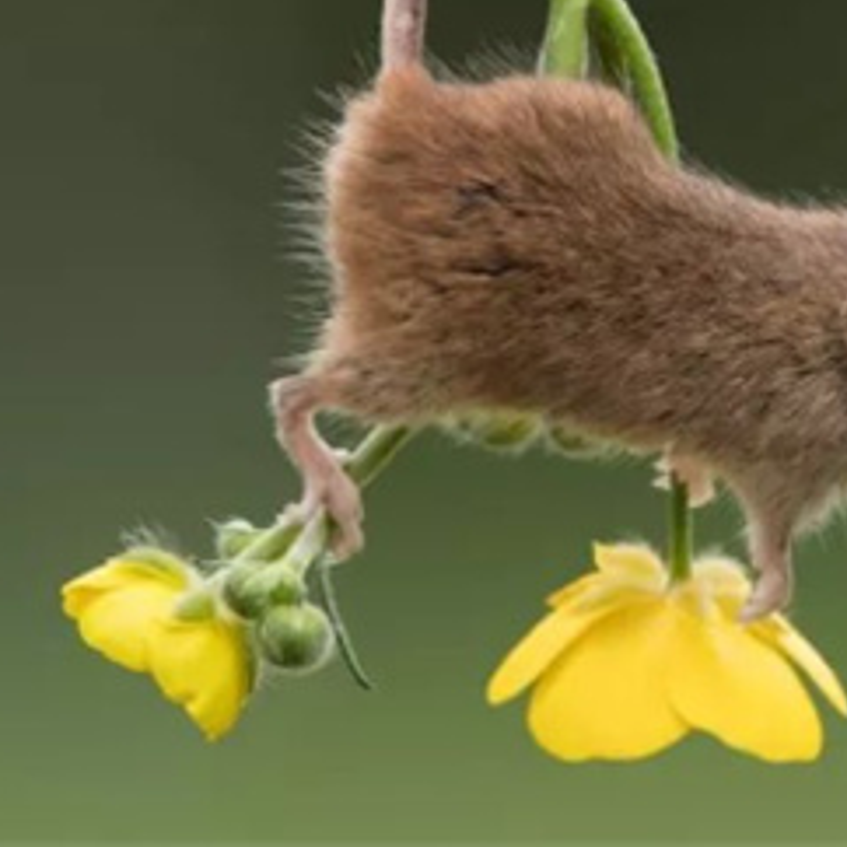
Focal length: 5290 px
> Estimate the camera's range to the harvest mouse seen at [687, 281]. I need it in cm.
34.1cm
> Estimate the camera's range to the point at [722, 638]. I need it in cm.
34.1cm
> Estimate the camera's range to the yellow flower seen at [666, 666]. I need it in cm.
33.9cm
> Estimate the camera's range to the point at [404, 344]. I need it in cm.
33.3cm
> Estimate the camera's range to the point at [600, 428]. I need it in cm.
33.8cm
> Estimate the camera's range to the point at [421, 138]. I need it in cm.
34.0cm
